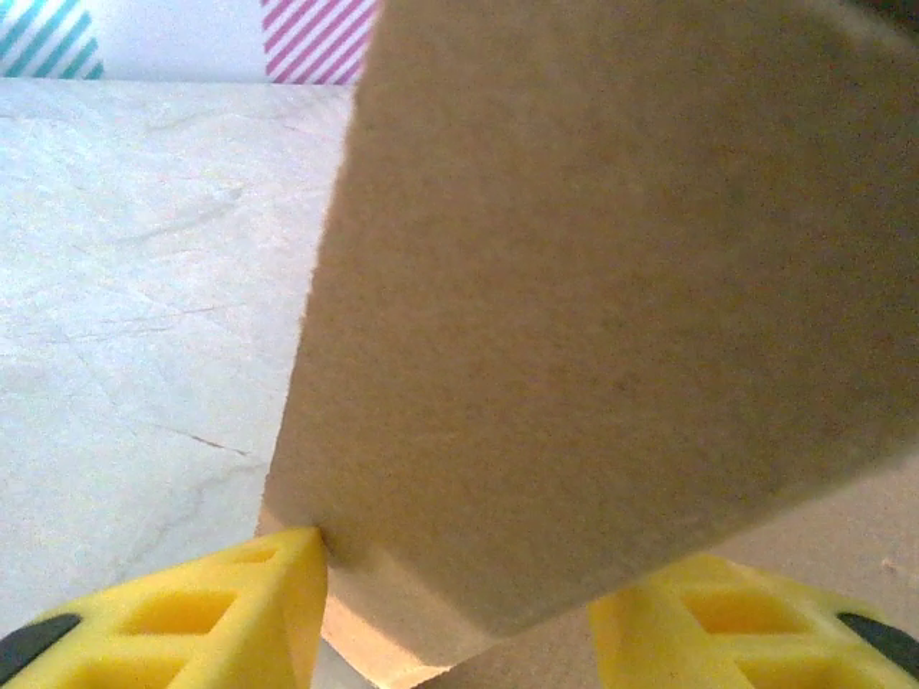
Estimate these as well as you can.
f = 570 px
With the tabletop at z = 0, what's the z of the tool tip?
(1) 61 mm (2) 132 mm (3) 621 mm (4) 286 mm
1
